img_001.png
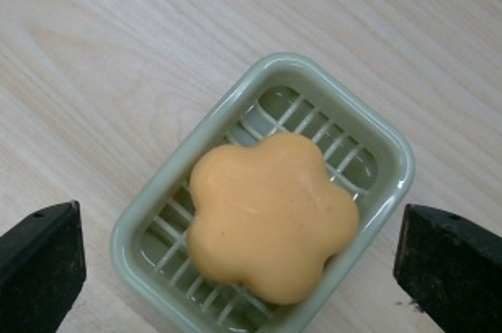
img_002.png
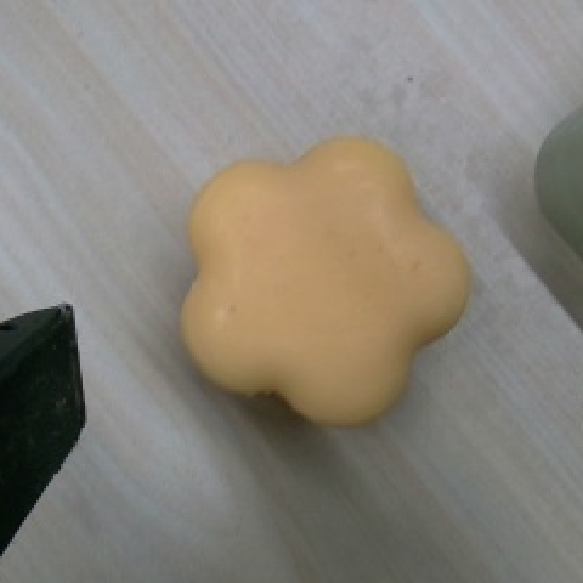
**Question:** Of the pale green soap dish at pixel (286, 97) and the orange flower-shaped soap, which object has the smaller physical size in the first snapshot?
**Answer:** The orange flower-shaped soap.

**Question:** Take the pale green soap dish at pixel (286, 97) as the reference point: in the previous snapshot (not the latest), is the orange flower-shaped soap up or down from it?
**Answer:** Down.

